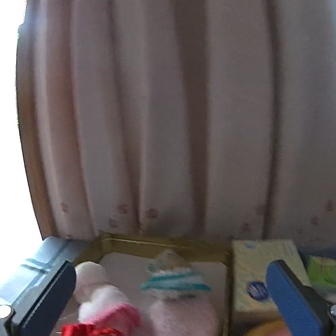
Along the camera's viewing axis, pixel column 76, row 63 is 0.275 m out.
In the depth comparison of pixel column 278, row 328 and pixel column 211, row 245, the closer one is pixel column 278, row 328.
Between pixel column 88, row 284 and pixel column 335, row 215, the nearer to the camera turns out to be pixel column 88, row 284.
